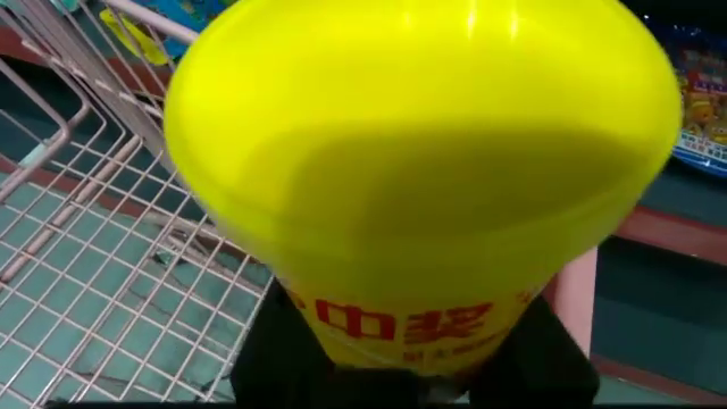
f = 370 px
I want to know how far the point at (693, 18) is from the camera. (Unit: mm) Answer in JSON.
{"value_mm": 493}

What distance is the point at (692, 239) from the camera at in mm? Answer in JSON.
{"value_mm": 405}

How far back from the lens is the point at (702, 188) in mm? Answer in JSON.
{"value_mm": 412}

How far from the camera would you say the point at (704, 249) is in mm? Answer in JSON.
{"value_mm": 410}

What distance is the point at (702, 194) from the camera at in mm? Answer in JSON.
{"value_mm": 409}

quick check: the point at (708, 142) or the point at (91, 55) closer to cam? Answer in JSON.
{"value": "point at (91, 55)"}

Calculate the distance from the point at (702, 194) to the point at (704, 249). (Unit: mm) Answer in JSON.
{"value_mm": 61}

